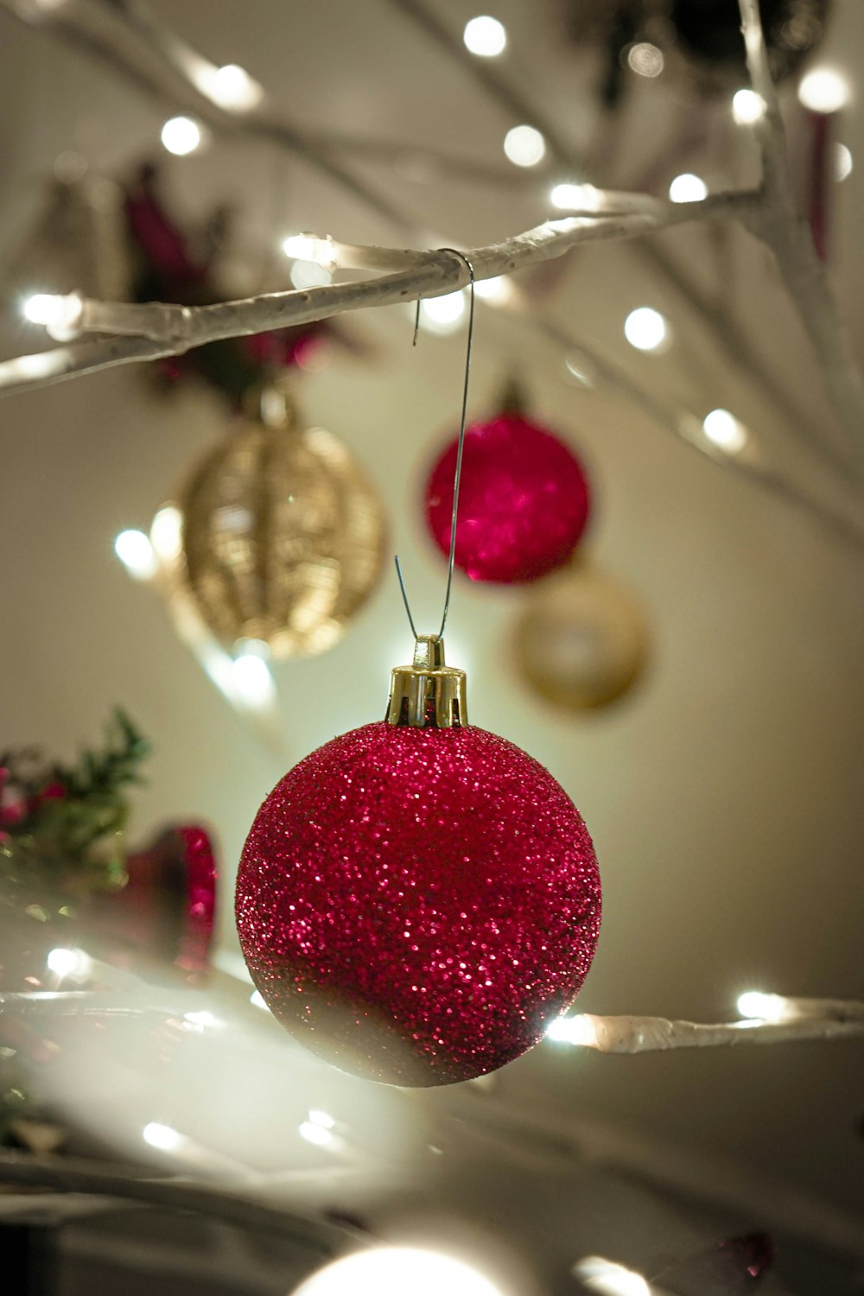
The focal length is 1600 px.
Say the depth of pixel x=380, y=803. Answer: 24.4 centimetres.
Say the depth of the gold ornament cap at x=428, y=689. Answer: 26.4 centimetres.
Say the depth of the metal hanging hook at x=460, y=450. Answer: 25.6 centimetres.
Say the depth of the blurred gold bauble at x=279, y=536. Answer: 44.7 centimetres.
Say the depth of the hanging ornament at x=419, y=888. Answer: 23.9 centimetres.
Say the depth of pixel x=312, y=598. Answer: 45.6 centimetres.
